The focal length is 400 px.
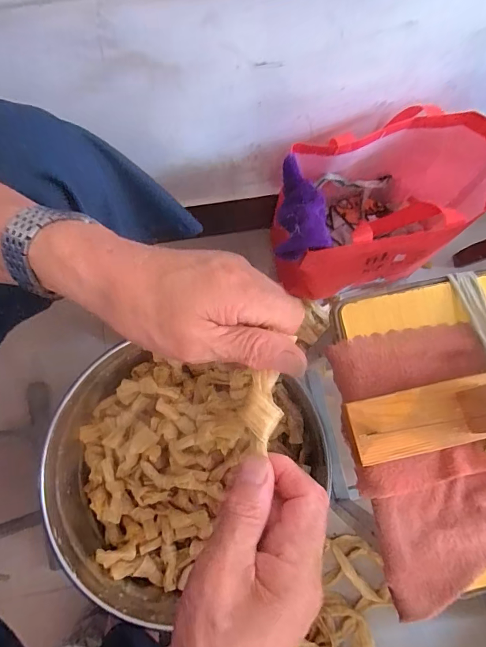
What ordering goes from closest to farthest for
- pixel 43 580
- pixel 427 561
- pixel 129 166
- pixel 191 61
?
1. pixel 427 561
2. pixel 129 166
3. pixel 191 61
4. pixel 43 580

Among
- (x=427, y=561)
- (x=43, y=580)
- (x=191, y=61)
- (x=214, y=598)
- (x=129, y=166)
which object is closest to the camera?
(x=214, y=598)

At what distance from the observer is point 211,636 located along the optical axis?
0.572 ft

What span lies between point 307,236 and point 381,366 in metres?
0.233

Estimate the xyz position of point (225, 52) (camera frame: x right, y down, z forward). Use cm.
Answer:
(-1.9, -29.2, 44.4)

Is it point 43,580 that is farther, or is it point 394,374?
point 43,580

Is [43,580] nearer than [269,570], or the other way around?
[269,570]

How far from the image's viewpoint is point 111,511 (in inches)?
17.64

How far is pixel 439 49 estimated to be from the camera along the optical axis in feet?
1.581

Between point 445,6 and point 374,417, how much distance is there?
1.438 ft

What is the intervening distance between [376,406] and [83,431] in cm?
34.4

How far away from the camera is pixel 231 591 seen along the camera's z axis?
0.182 meters

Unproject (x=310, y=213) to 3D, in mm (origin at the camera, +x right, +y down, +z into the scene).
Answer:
(83, -135, 498)

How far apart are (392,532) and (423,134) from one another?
1.773 ft

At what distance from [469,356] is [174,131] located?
1.454 ft

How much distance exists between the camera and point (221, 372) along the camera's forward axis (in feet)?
1.537

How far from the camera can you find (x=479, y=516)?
11.12 inches

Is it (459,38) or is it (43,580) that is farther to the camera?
(43,580)

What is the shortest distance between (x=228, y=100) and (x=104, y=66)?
14.8cm

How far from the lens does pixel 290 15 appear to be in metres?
0.411

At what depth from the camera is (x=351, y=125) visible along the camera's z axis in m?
0.590

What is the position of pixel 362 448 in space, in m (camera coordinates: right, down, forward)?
(0.087, 0.091, 0.284)

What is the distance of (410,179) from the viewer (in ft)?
2.261
